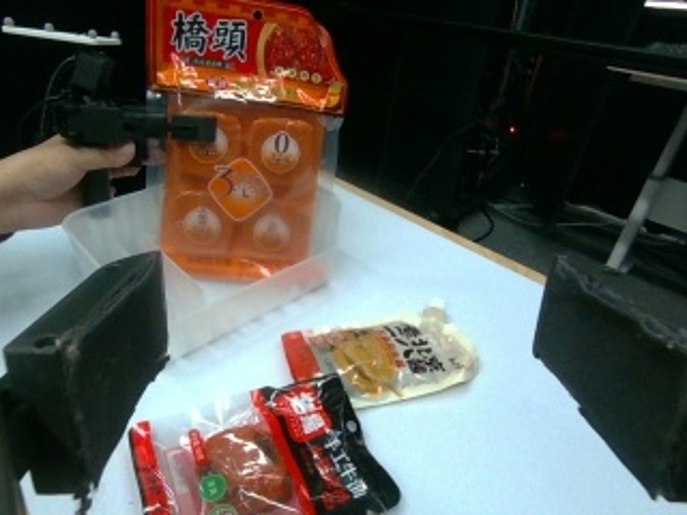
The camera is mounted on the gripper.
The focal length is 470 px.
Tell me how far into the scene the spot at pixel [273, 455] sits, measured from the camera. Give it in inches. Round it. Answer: 12 inches
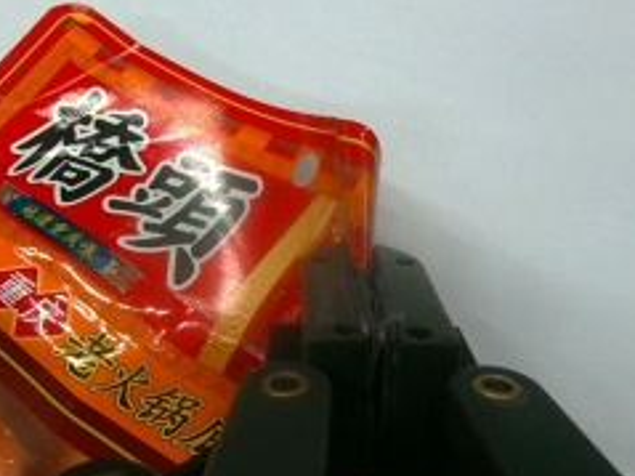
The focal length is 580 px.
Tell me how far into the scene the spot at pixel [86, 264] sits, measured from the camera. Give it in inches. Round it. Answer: 4 inches
